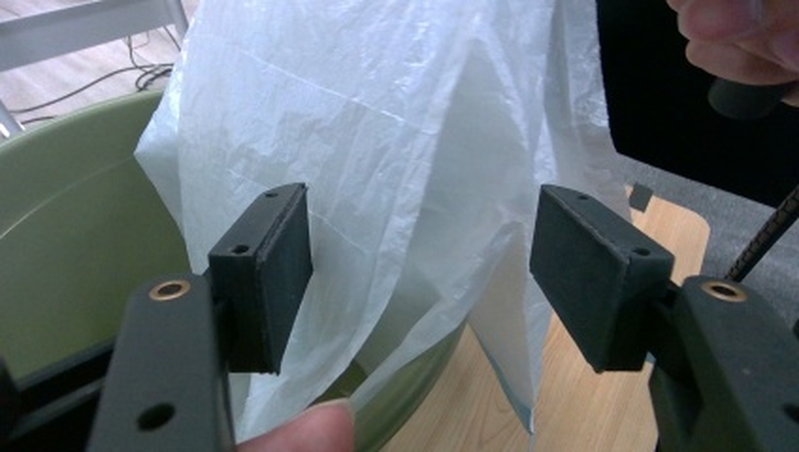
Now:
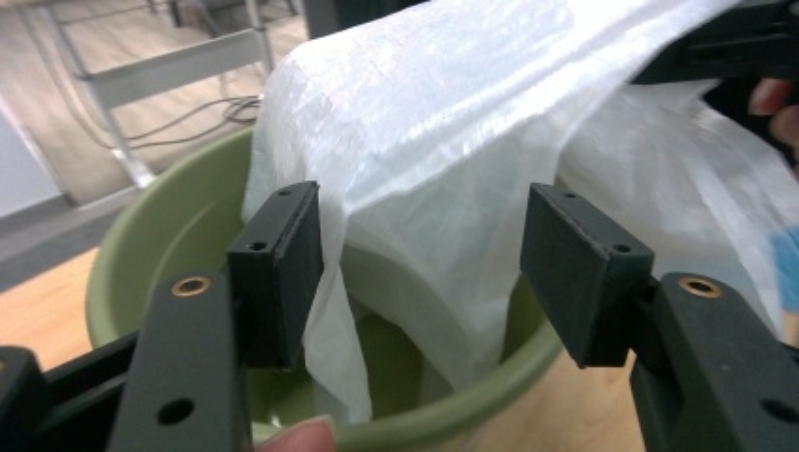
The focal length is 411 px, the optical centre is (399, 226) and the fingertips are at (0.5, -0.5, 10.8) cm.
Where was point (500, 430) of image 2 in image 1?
[415, 426]
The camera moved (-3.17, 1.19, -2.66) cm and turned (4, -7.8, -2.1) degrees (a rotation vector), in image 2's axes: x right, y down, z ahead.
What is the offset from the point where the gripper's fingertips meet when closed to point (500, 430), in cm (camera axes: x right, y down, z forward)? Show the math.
Same point in image 1: (415, 426)
Lens distortion: small
Without the rotation = (415, 426) rotated by (-4, 7.8, 2.1) degrees = (465, 467)
Shift in y = 467 - 430 = 37 px
Pixels from centre = 467 - 226 = 241 px
Depth = (focal length * move down - pixels from centre * move ahead) / shift = (411 * 1.19 - 241 * (-2.66)) / 37 = (489.09 - (-641.06)) / 37 = 1130.15 / 37 = 30.5 cm
Right of the camera ~ 7.6 cm
Down from the camera ~ 15.3 cm
From the fingertips = (right, down, depth) - fingertips = (7.6, 15.3, 30.5) - (0.5, -0.5, 10.8) = (7.1, 15.8, 19.7) cm
Would closing now pinch that exact spot? no
